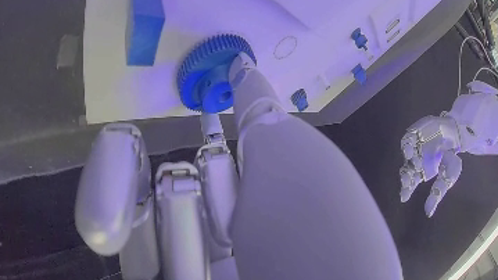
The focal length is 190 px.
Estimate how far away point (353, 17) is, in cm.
16.1
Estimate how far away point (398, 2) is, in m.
0.163
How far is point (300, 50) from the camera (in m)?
0.172
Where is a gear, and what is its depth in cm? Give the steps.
Position in the image: (214, 72)
Edge pixels: (193, 110), (231, 35)
Size in the image = √((231 − 193)² + (110 − 35)²) = 84 px
True size ≈ 5.5 cm
Depth = focal length × true size ÷ size in the image = 190 × 5.5 ÷ 84 = 12.4 cm
